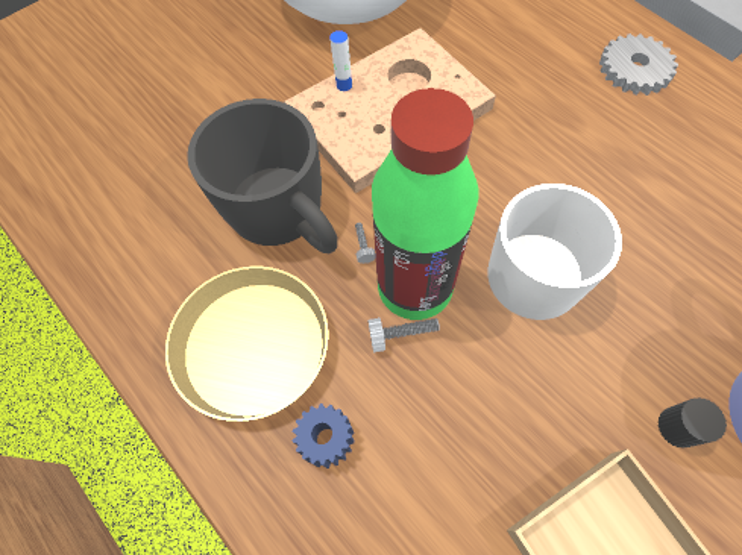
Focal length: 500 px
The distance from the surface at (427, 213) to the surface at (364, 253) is 11.1cm.
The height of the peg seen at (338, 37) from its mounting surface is 4.0cm.
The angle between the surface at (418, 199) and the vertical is 21 deg.
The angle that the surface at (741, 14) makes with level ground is 0 deg.
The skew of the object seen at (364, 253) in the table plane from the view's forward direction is 7 deg.
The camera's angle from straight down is 26 deg.
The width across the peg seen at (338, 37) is 1.2cm.
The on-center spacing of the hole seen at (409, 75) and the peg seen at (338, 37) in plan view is 4.8cm.
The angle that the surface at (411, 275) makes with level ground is 90 deg.
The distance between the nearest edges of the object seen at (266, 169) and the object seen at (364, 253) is 1.7cm.
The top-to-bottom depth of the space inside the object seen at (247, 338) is 1.5cm.
